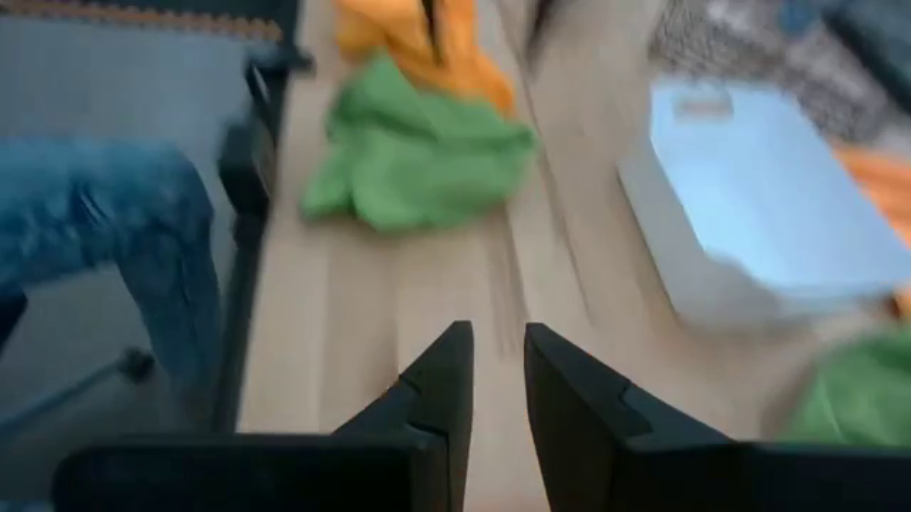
**Question:** From the wrist cam's point of view, where is the orange microfiber towel at (377, 23) relative to the gripper's aim, horizontally and vertically?
**Answer:** Left by 8.6cm, then up by 11.1cm.

**Question:** If I'm looking through this camera, how far away is the orange microfiber towel at (377, 23)?
**Answer:** Around 42.9cm.

**Question:** What translation, sideways and vertical only, points the jaws at the green towel at (429, 154)?
**Answer:** Left by 3.2cm, then up by 0.9cm.

**Question:** Looking at this photo, what's the depth of the green towel at (429, 154)?
**Answer:** Around 33.1cm.

